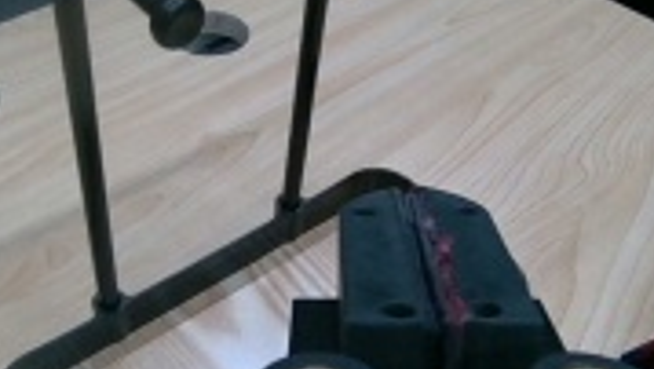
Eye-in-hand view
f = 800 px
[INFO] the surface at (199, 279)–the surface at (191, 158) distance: 9.8 cm
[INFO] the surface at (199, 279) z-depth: 32.5 cm
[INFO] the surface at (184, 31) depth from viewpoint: 16.5 cm
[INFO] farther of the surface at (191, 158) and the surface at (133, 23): the surface at (133, 23)
